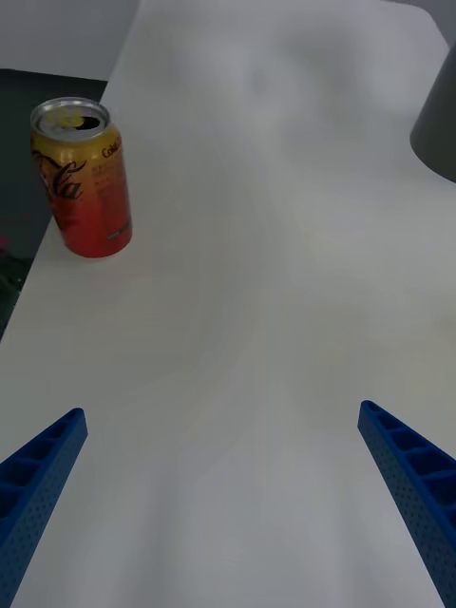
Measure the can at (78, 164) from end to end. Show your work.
True size: about 13.5 cm
Edge pixels: (70, 97), (90, 257)
Size in the image = sqrt((90 - 70)^2 + (257 - 97)^2) = 161 px
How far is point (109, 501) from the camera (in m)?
0.256
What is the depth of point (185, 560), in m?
0.243
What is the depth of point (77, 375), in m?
0.303
